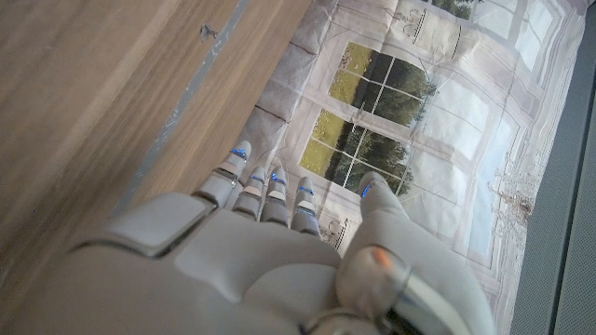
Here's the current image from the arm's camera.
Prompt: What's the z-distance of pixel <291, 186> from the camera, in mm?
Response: 506

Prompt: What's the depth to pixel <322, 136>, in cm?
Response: 53.0

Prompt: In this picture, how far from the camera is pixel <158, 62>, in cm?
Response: 16.9

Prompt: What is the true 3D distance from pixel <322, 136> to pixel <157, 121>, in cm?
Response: 38.5

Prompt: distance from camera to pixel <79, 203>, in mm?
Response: 156

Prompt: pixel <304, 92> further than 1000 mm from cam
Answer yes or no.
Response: no

